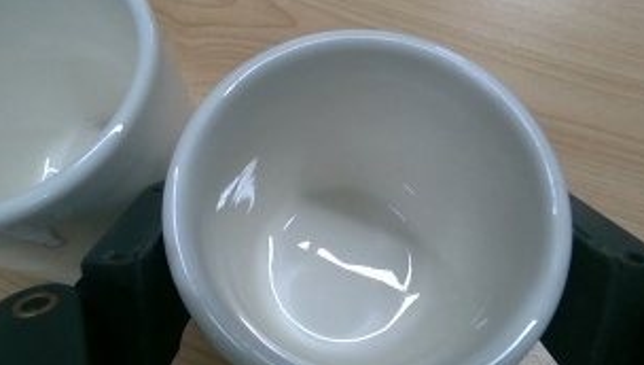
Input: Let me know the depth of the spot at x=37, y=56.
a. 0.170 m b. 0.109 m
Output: b.
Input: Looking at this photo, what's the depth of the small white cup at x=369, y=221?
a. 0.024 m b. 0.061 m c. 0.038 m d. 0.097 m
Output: d.
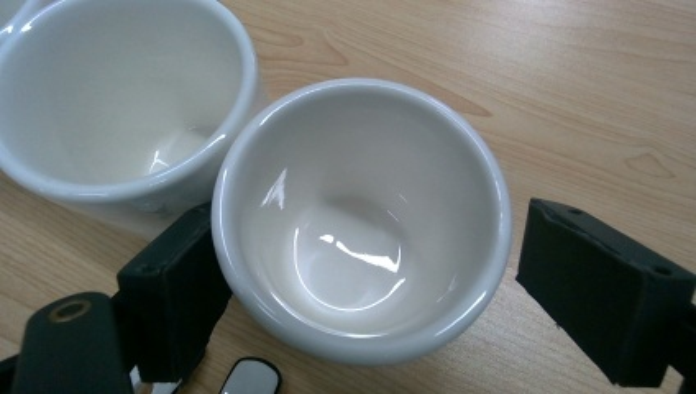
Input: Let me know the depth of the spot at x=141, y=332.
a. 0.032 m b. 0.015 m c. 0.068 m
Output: c.
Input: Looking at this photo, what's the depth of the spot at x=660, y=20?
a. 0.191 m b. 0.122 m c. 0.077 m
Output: a.
